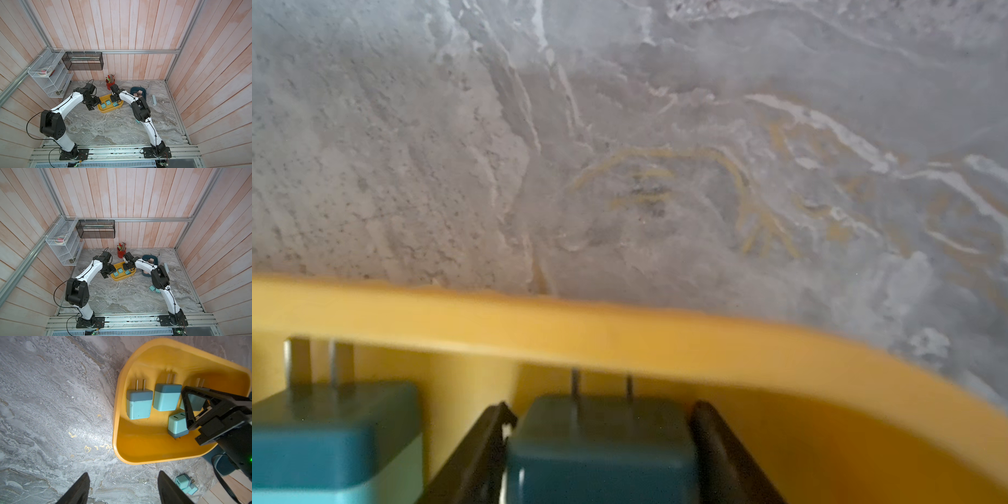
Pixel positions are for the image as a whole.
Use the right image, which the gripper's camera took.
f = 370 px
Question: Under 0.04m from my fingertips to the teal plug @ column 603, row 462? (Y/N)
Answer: Y

